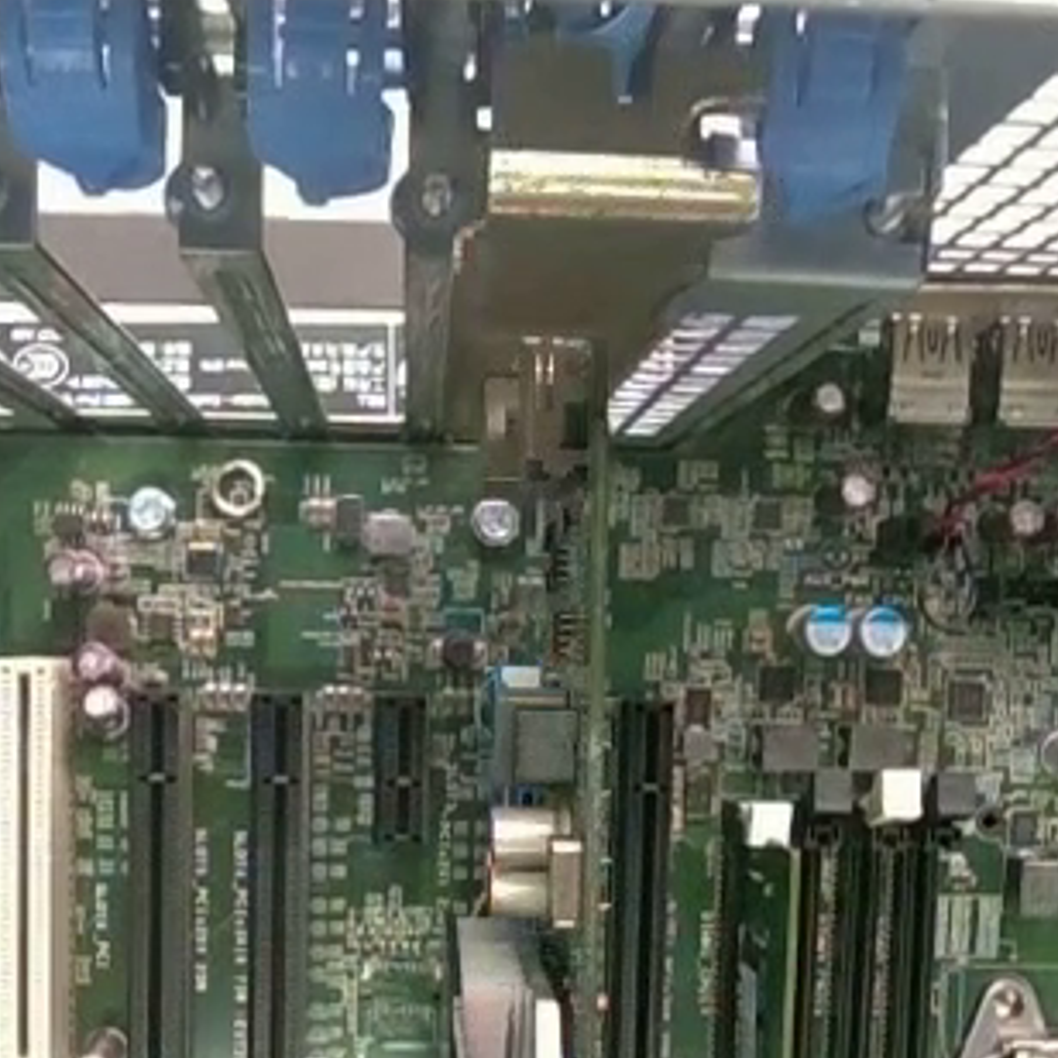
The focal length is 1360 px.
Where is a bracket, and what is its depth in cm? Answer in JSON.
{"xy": [575, 180], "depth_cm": 11.5}
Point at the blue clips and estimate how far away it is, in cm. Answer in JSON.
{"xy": [94, 66], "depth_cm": 10.5}
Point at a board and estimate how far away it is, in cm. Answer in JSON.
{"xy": [389, 578], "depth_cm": 23.1}
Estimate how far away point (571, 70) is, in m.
0.114
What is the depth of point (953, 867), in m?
0.236
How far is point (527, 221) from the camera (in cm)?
11.7
